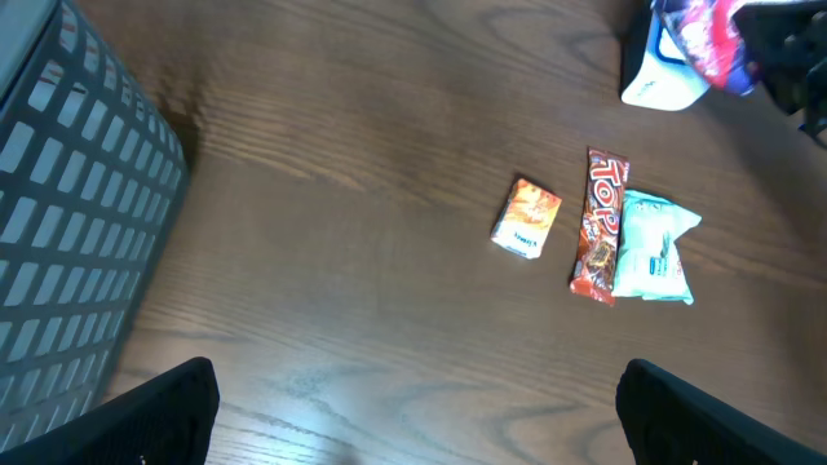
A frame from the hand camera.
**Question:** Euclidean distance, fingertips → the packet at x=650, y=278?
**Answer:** About 43.6 centimetres.

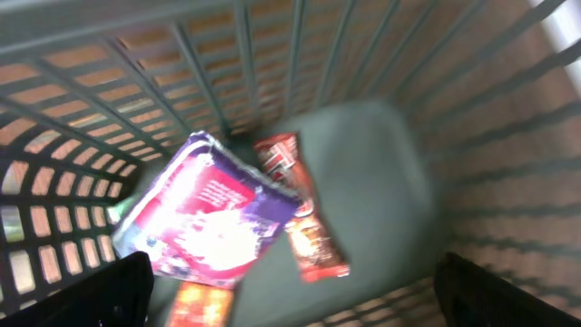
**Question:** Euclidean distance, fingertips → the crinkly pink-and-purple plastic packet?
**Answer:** About 18.0 centimetres.

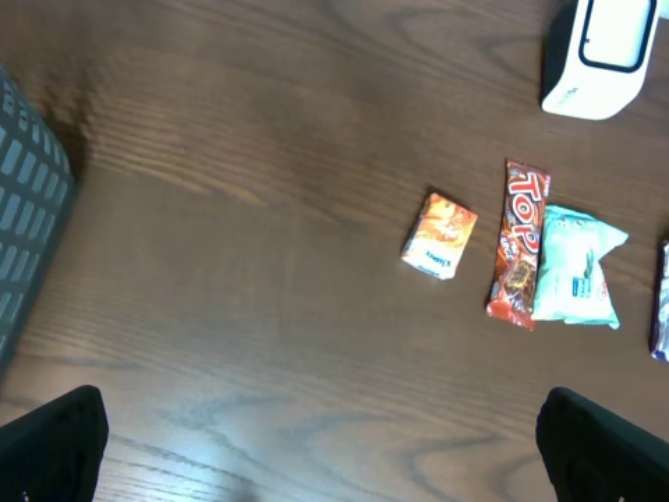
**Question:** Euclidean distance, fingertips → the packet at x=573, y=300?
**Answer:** About 43.6 centimetres.

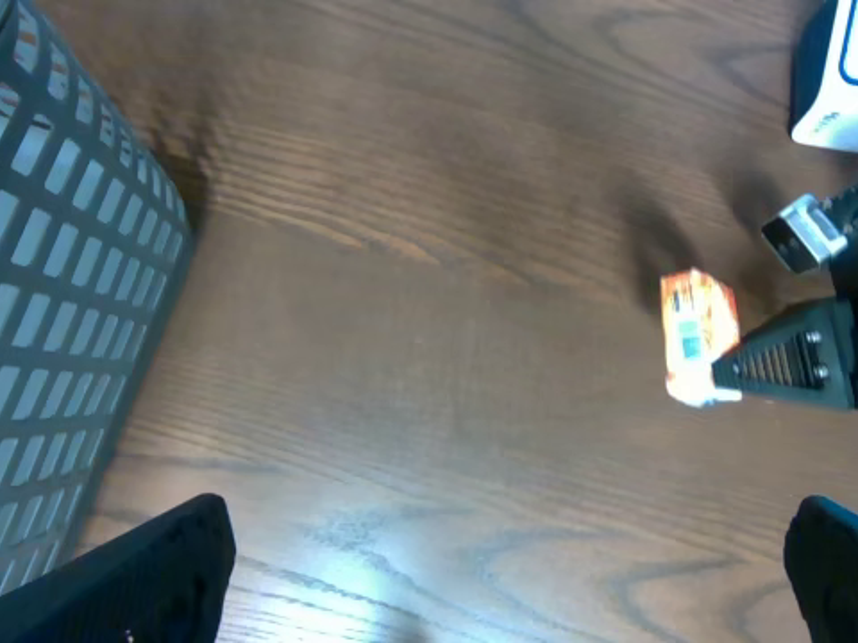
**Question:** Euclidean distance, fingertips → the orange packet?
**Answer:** About 29.1 centimetres.

